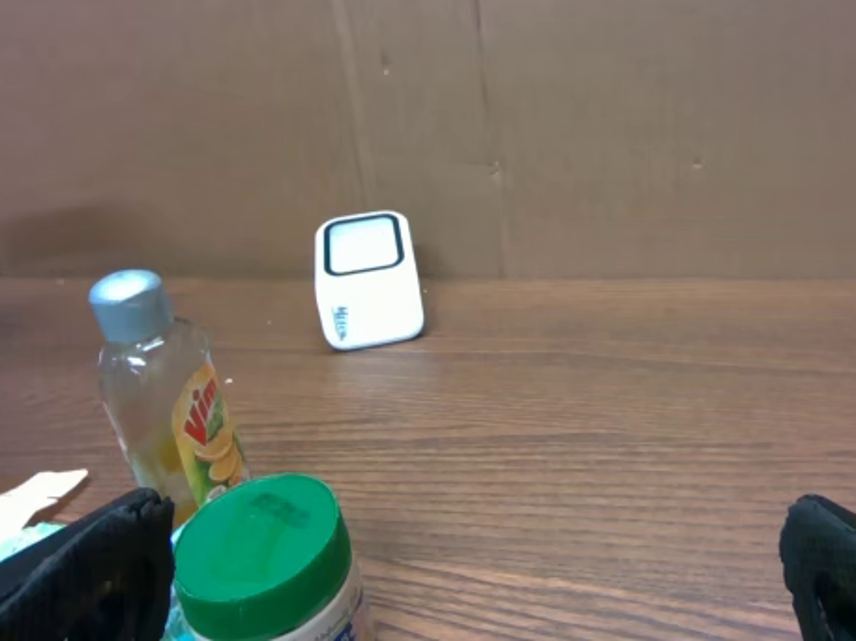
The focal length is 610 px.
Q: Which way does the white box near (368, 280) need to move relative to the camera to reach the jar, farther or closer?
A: closer
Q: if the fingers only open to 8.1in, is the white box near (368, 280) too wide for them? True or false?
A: False.
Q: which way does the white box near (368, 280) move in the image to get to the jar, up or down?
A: down
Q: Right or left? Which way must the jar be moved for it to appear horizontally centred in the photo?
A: right
